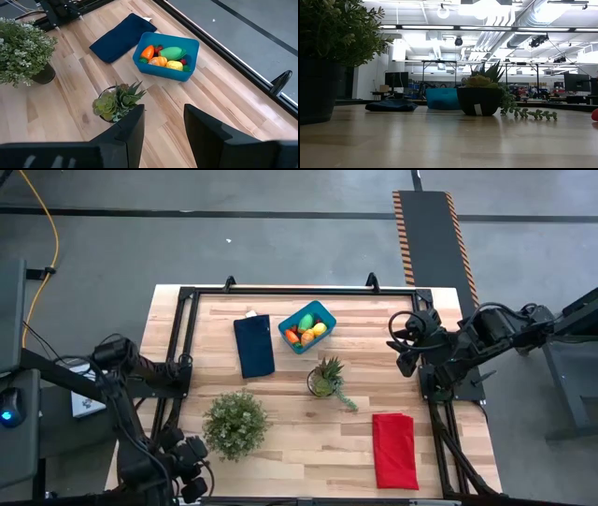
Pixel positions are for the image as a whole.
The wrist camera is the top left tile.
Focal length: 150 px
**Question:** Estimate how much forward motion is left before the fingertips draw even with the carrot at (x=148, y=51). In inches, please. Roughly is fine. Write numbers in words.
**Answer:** Sixteen inches.

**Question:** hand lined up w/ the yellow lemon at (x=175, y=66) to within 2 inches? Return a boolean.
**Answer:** False

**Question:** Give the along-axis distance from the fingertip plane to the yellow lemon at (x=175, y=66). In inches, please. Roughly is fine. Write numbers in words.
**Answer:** Fourteen inches.

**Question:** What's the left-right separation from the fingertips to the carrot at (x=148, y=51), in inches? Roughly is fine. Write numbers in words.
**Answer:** One inch left.

